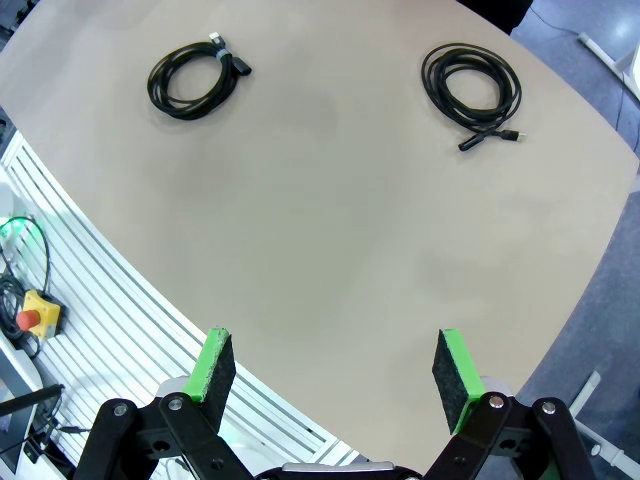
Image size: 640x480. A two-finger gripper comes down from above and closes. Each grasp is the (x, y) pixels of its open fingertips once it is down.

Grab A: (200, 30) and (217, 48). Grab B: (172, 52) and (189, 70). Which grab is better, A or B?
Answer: B

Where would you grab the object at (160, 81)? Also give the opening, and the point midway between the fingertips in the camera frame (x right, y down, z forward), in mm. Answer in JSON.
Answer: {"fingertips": [[154, 114], [182, 90]], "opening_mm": 51, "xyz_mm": [-214, -202, 449]}

